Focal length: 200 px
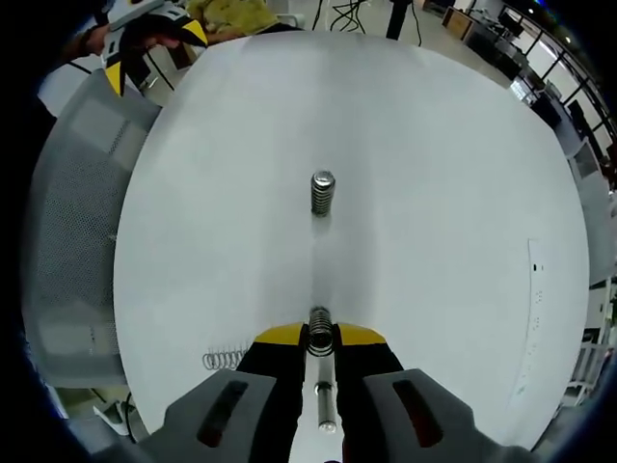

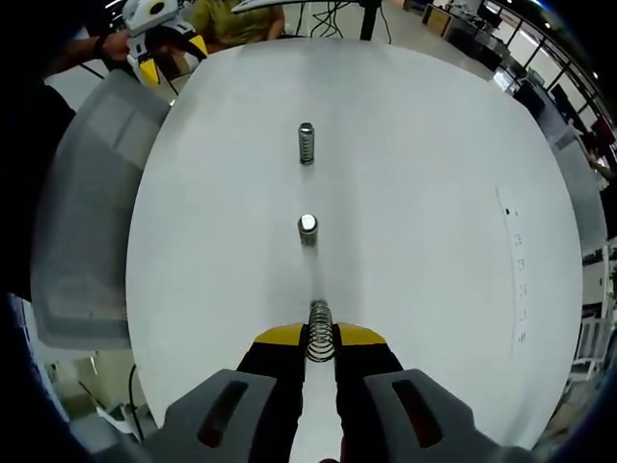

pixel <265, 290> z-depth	192 mm.
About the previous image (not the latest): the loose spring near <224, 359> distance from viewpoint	146 mm.
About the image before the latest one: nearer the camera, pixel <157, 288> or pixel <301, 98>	Pixel <157, 288>.
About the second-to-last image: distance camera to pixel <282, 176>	182 mm.
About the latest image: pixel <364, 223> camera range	212 mm.
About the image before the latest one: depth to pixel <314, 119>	199 mm.
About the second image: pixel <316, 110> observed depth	251 mm.
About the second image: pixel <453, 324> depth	186 mm.
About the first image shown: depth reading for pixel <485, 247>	172 mm.
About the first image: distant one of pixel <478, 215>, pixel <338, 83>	Pixel <338, 83>.
